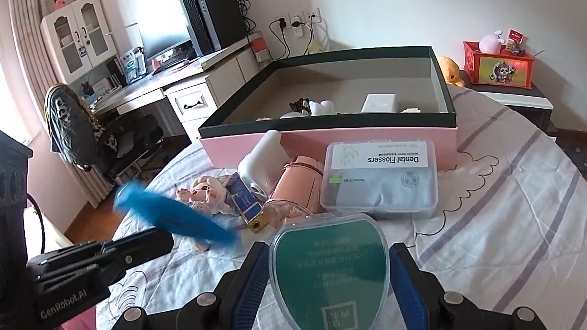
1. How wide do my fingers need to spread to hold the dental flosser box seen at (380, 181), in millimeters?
About 57 millimeters
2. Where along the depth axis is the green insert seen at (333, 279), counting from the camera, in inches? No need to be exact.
About 4 inches
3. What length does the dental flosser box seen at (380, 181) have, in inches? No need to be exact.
About 3 inches
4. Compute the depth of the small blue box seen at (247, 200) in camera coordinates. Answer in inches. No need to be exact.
About 9 inches
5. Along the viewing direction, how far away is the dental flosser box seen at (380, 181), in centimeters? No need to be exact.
About 19 centimeters
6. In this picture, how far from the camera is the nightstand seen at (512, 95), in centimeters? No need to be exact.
About 90 centimeters
